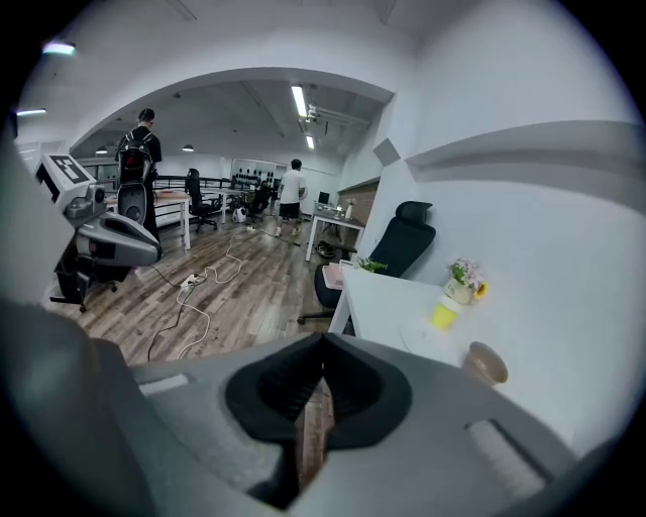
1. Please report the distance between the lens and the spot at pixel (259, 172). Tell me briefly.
In camera coordinates, the spot at pixel (259, 172) has a depth of 4498 mm.
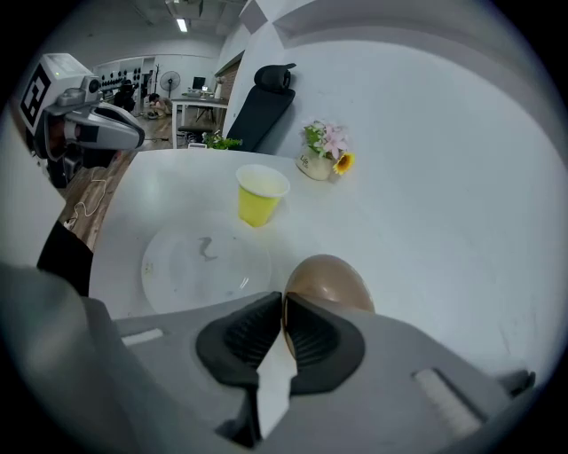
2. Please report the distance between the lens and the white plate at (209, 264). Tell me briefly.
In camera coordinates, the white plate at (209, 264) has a depth of 142 mm.
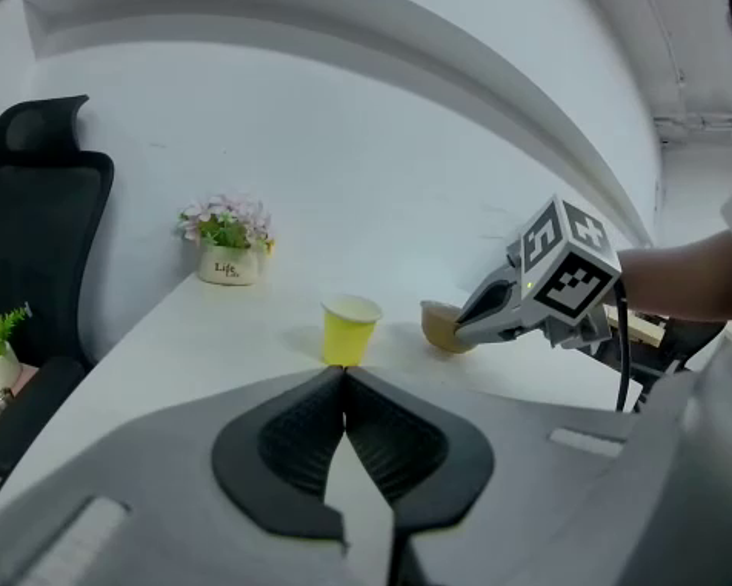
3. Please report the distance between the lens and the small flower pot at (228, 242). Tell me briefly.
In camera coordinates, the small flower pot at (228, 242) has a depth of 399 mm.
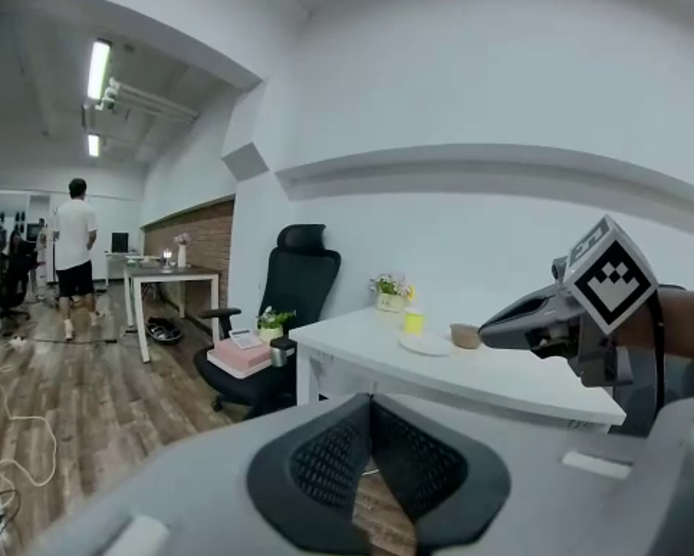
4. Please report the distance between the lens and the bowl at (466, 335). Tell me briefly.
In camera coordinates, the bowl at (466, 335) has a depth of 535 mm.
